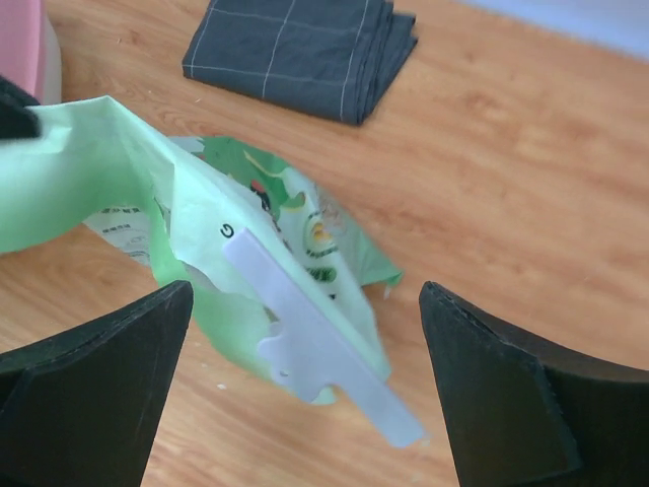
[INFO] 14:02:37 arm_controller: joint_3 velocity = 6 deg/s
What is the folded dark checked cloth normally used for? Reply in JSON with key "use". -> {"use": "wiping or drying things"}
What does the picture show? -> An open gripper points at a green and white printed plastic bag with a pale clip-like strip on it, on a wooden surface near a folded dark checked cloth.
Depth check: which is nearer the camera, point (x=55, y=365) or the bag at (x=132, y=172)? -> point (x=55, y=365)
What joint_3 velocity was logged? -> The logged joint_3 velocity was 6 deg/s.
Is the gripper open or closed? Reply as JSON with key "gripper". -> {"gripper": "open"}
